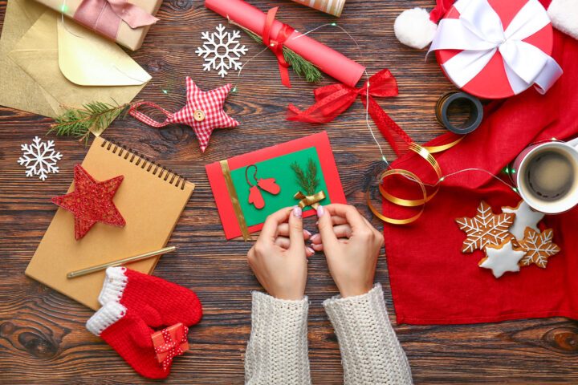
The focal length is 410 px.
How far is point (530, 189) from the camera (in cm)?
50.8
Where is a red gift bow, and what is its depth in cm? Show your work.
Pixel: (346, 98)
Edges: (290, 104), (396, 95)
Size in the image = sqrt((396 - 290)**2 + (104 - 95)**2) = 106 px
Physical size ~ 14.4 cm
Distance = focal length * physical size / size in the image = 410 * 14.4 / 106 = 55.7 cm
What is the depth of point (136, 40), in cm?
55.5
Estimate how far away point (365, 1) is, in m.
0.564
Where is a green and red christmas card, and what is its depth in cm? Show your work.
Pixel: (274, 183)
Edges: (215, 200), (334, 164)
Size in the image = sqrt((334 - 215)**2 + (200 - 164)**2) = 124 px
Physical size ~ 17.0 cm
Distance = focal length * physical size / size in the image = 410 * 17.0 / 124 = 56.2 cm
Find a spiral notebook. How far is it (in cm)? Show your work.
Pixel: (104, 241)
Edges: (50, 286), (165, 169)
Size in the image = sqrt((165 - 50)**2 + (286 - 169)**2) = 164 px
Physical size ~ 22.7 cm
Distance = focal length * physical size / size in the image = 410 * 22.7 / 164 = 56.8 cm
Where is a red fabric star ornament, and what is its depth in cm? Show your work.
Pixel: (195, 112)
Edges: (130, 114), (236, 120)
Size in the image = sqrt((236 - 130)**2 + (120 - 114)**2) = 106 px
Physical size ~ 14.1 cm
Distance = focal length * physical size / size in the image = 410 * 14.1 / 106 = 54.5 cm
